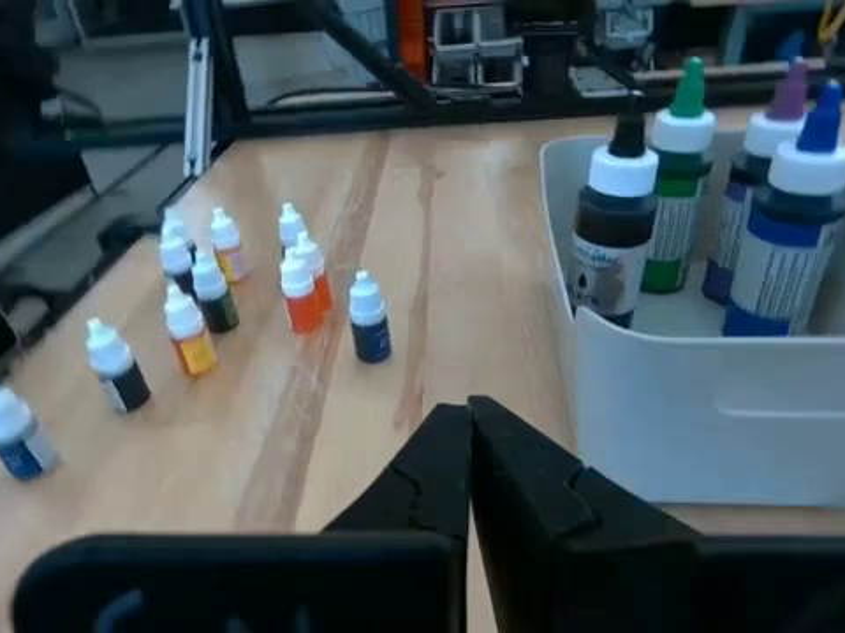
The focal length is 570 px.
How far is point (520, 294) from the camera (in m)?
0.340
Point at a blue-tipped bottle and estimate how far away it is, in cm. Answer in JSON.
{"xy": [798, 211], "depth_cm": 23.2}
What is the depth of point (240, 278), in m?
0.380
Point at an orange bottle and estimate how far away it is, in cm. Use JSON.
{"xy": [296, 282], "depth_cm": 30.9}
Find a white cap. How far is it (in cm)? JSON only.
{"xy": [367, 305], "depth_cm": 28.1}
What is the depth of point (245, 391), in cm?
28.7
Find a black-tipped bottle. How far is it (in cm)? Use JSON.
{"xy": [613, 225], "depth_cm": 24.7}
